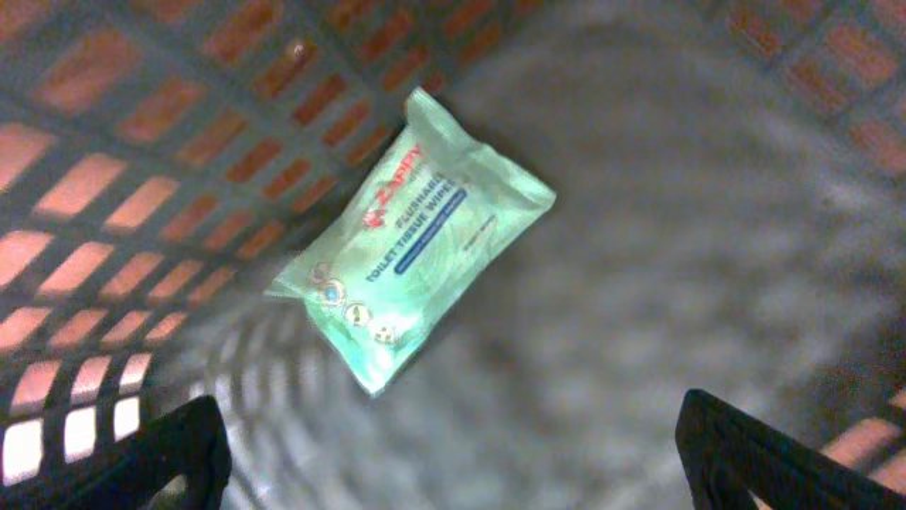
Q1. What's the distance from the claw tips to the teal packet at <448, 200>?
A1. 130 millimeters.

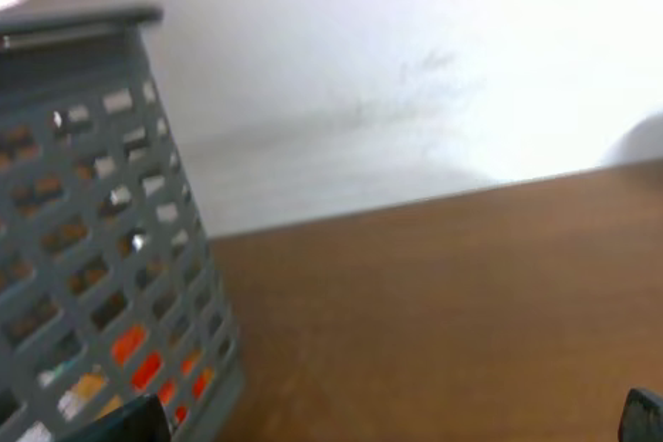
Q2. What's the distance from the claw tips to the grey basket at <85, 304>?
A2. 212 millimeters.

